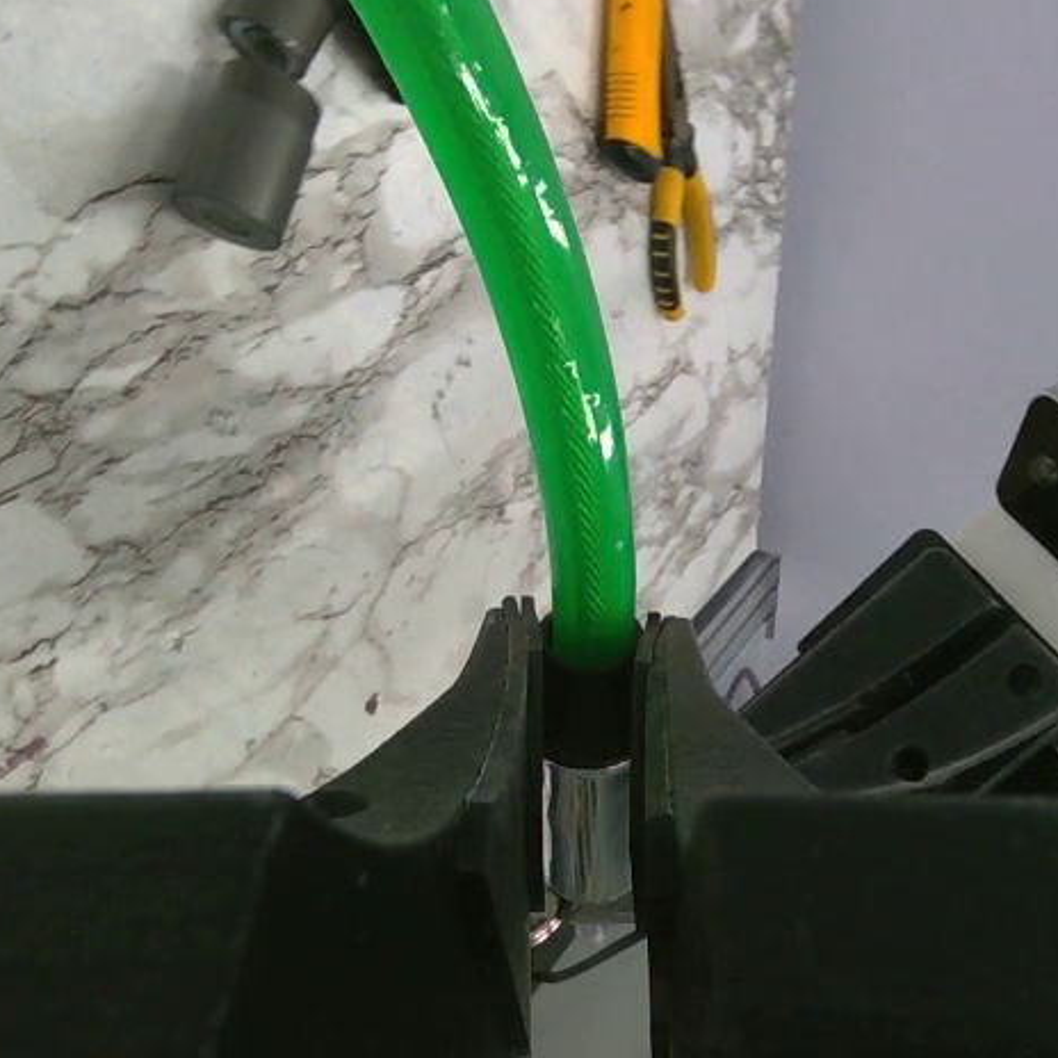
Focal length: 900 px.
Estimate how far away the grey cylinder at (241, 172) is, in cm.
22.8
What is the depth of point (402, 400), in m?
0.340
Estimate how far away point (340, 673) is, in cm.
34.4
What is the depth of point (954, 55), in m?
0.596
